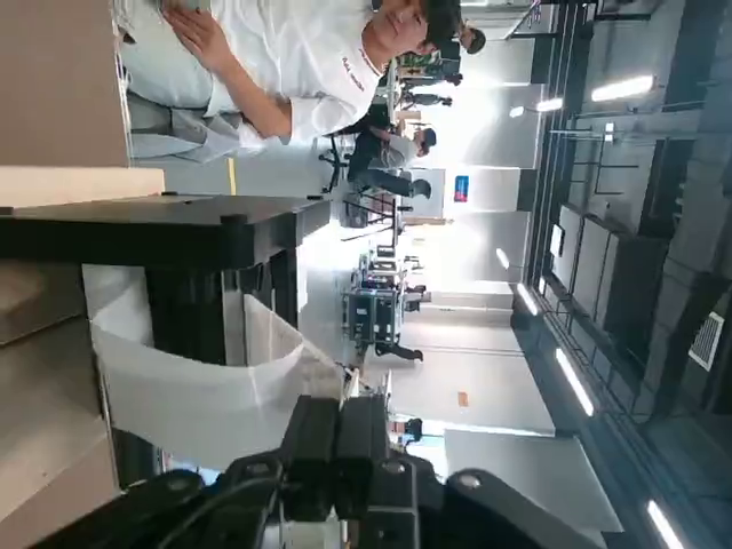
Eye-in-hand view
> Quick one: depth of point (516,254)? Round it. Don't use digits.
Six hundred forty-eight centimetres
> Say which is more distant from the camera: point (323,122) or point (95,288).
Point (323,122)
> How far does the camera sit from point (551,156)? Round it. Don't use digits.
Six hundred seventeen centimetres
> Which of point (335,190) and point (192,97) is at the front, depth-wise?
Point (192,97)
> Point (192,97) is how far from point (335,190)? Round it. Don't use digits.
Three hundred ninety-nine centimetres
> From the camera, how far is point (39,424)? Round it. Don't use digits.
Twenty-seven centimetres
> Length of the straight line joining point (323,122) and point (95,288)? Round it. Don't use digits.
One hundred nine centimetres
